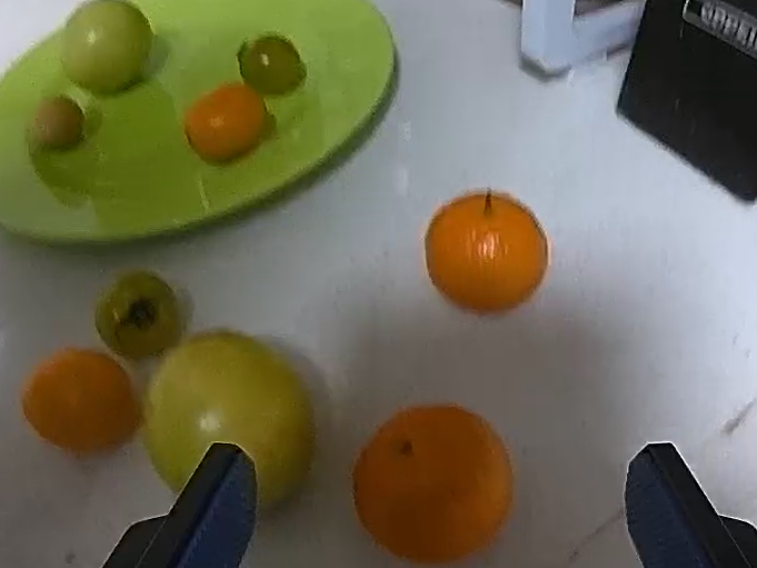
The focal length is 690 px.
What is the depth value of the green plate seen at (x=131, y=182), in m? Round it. Approx. 0.27m.
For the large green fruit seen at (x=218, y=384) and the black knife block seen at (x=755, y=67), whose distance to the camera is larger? The black knife block.
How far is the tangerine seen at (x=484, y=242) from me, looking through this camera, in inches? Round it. Approx. 9in.
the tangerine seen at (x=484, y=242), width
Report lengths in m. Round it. Approx. 0.04m.
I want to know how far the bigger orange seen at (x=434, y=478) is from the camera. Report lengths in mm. Approx. 161mm.
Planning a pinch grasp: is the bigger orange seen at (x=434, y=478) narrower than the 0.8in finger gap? Nope.
